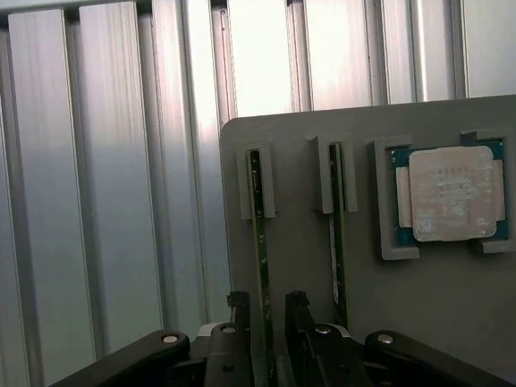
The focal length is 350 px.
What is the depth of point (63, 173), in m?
0.192
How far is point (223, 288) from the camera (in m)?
0.189
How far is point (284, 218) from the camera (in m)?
0.177
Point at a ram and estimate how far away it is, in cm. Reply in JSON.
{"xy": [259, 234], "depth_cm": 16.8}
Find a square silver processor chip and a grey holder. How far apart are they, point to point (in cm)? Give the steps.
Square silver processor chip: at (449, 194), depth ≈ 16.1 cm
Grey holder: at (423, 332), depth ≈ 17.6 cm
Offset across the image ≈ 7.0 cm
Depth offset = 17.6 - 16.1 = 1.5 cm
Total distance = √(offset across the image² + depth offset²) = √(7.0² + 1.5²) = 7.2 cm
